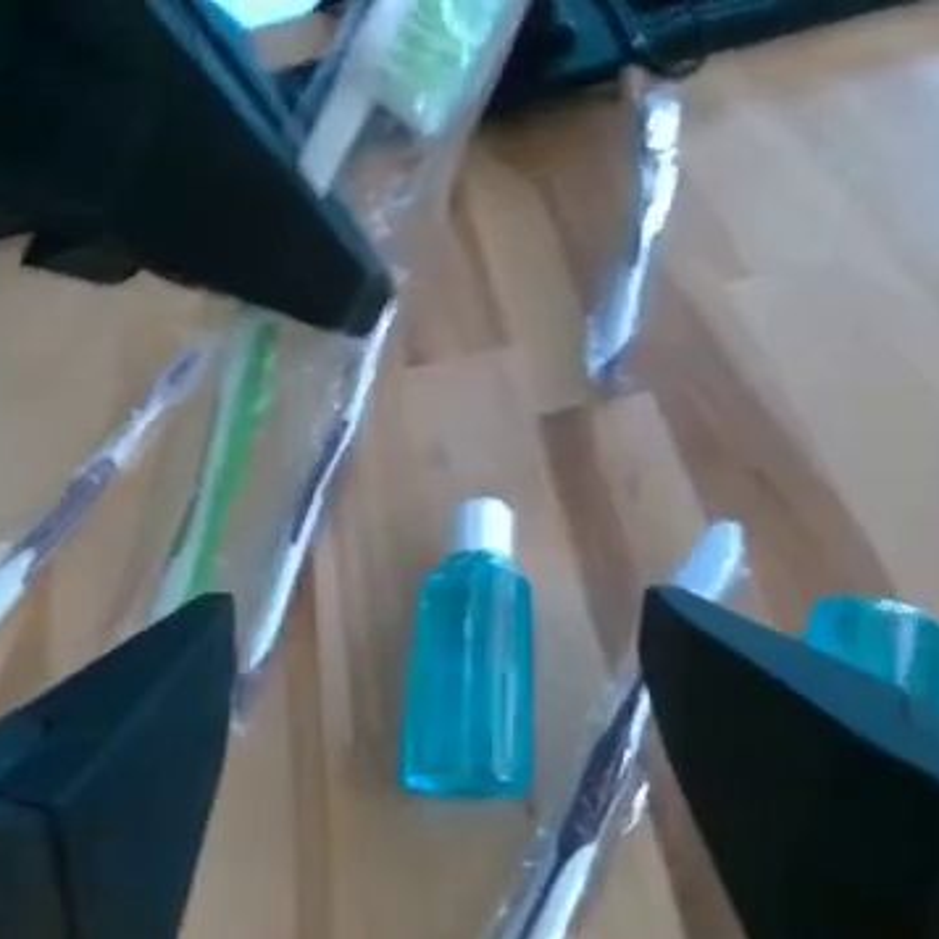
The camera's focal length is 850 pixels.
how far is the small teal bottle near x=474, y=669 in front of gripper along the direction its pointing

Only counting the approach direction, the small teal bottle near x=474, y=669 is forward of the fingertip plane by 11.2 cm.

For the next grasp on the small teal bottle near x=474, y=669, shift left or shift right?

Aligning the TCP with the small teal bottle near x=474, y=669 requires a shift to the right.

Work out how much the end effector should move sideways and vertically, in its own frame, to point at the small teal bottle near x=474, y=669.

In the gripper's own frame, pointing the fingers straight at the small teal bottle near x=474, y=669 calls for a shift of 1.9 cm to the right and 8.3 cm down.

